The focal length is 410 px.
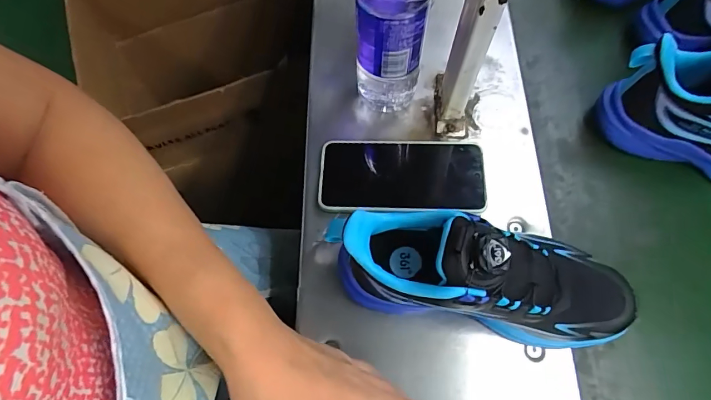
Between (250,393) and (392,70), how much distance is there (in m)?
0.28

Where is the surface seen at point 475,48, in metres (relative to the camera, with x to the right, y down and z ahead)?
(0.098, -0.123, 0.332)

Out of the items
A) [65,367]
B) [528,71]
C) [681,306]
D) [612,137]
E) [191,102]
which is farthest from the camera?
[191,102]

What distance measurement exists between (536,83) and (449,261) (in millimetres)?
296

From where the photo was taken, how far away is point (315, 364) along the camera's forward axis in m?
0.24

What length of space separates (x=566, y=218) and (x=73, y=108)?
0.42 m

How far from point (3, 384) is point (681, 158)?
0.53 meters

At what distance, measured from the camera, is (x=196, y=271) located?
0.741 feet

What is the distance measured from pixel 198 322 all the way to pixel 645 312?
373mm

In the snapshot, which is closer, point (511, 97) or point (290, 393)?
point (290, 393)

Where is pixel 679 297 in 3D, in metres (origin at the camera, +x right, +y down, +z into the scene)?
(0.294, 0.088, 0.370)

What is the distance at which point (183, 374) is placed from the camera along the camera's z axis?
0.23m

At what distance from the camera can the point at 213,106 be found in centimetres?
66.7

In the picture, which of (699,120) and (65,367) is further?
(699,120)

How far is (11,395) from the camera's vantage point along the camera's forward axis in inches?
4.96

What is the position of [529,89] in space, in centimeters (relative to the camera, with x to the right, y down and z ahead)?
(19.6, -12.4, 46.0)

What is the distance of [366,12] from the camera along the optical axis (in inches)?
12.85

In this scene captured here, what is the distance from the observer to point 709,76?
384 millimetres

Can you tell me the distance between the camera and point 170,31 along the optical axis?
0.95 m

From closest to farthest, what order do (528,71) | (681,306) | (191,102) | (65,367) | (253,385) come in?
(65,367) < (253,385) < (681,306) < (528,71) < (191,102)

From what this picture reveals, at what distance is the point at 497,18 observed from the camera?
30.3 cm

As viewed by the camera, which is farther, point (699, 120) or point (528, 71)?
point (528, 71)

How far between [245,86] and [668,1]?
1.883 feet
